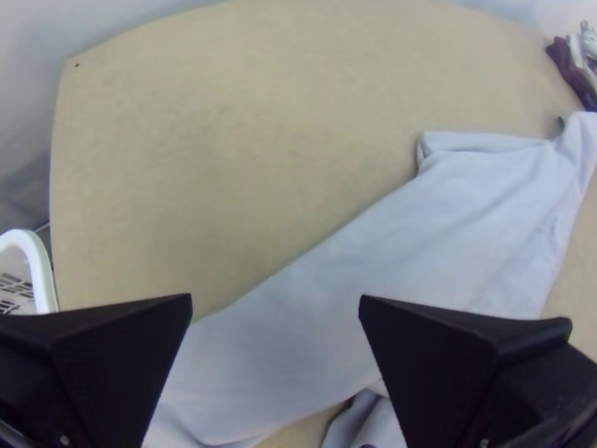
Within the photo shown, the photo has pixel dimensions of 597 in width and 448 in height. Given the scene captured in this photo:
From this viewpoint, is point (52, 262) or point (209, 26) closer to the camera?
point (52, 262)

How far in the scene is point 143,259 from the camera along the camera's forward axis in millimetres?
191

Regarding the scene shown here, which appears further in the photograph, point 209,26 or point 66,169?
point 209,26

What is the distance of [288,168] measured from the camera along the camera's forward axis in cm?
22.3

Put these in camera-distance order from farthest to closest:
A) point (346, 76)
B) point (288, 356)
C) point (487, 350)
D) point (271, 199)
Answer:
1. point (346, 76)
2. point (271, 199)
3. point (288, 356)
4. point (487, 350)

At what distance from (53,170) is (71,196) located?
4.7 centimetres

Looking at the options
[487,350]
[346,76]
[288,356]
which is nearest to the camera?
[487,350]

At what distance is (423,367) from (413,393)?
11mm

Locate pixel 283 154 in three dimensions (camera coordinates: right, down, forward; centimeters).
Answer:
(-1.2, -5.6, 22.5)

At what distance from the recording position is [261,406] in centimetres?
16.5

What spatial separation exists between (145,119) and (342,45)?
223 mm

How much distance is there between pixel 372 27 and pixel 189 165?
0.285 m

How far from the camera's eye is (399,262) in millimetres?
212

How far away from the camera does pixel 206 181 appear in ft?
0.697

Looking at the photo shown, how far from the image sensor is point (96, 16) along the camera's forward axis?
8.73 inches

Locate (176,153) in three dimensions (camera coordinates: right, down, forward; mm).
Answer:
(-100, -60, 217)

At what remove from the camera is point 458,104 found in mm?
272

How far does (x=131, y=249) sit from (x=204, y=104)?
5.53 inches

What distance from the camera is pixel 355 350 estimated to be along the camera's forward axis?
0.623ft

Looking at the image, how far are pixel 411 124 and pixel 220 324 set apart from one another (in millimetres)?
242

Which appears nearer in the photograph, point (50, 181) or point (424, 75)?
point (50, 181)

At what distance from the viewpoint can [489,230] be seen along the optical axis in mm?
231

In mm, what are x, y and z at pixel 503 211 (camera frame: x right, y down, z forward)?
(212, -13, 239)
